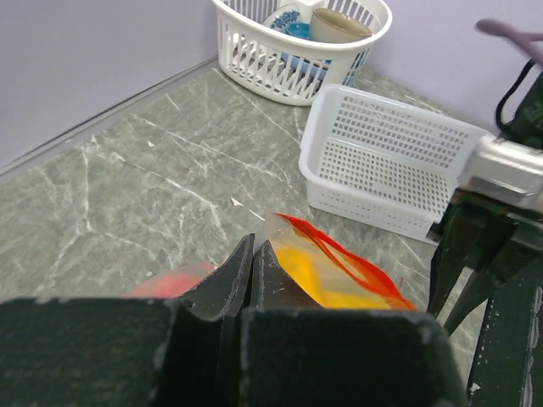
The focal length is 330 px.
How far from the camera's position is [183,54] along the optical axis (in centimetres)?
74.3

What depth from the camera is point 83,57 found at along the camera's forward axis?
0.546 m

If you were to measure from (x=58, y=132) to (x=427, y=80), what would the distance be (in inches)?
34.38

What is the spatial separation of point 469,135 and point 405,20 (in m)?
0.387

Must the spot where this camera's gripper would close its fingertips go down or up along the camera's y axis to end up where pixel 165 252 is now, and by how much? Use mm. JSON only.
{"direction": "down", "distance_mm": 50}

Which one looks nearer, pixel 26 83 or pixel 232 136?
pixel 26 83

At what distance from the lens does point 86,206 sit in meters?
0.502

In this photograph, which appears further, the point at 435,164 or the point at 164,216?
the point at 435,164

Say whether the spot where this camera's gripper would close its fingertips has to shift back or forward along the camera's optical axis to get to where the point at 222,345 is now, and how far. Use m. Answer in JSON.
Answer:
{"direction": "back", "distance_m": 0.098}

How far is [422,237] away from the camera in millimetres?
546

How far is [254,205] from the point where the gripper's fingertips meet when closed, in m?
0.408

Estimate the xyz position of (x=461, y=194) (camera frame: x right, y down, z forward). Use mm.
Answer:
(143, -8, 248)

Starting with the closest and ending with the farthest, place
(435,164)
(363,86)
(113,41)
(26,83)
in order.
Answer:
1. (26,83)
2. (113,41)
3. (435,164)
4. (363,86)

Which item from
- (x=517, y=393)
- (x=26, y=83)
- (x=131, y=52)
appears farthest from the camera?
(x=131, y=52)

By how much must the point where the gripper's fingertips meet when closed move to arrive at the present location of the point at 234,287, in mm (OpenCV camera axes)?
(-4, 4, -60)

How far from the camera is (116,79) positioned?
628 millimetres

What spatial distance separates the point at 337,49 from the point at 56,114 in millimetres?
507

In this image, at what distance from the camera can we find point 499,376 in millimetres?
449

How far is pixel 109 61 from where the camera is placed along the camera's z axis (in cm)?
59.3

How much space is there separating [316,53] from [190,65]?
1.068 ft

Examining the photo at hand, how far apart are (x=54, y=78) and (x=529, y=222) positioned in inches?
25.17

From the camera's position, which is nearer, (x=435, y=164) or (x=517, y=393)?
(x=517, y=393)

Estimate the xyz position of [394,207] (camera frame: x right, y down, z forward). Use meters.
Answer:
(0.173, 0.002, 0.461)

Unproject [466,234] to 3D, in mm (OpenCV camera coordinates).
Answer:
(145, 21, 244)

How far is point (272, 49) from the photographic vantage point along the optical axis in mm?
633

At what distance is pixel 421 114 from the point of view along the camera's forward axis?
2.033ft

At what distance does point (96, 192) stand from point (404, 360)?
0.567 m
